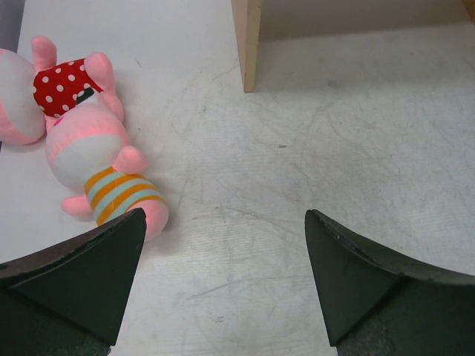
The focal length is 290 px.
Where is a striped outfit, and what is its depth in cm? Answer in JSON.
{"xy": [113, 190], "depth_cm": 30.4}
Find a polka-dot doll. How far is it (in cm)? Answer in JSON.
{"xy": [38, 92], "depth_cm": 35.6}
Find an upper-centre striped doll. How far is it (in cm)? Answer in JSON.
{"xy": [93, 159], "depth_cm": 30.5}
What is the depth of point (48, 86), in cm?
35.6
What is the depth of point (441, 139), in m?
0.401
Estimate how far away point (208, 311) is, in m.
0.334
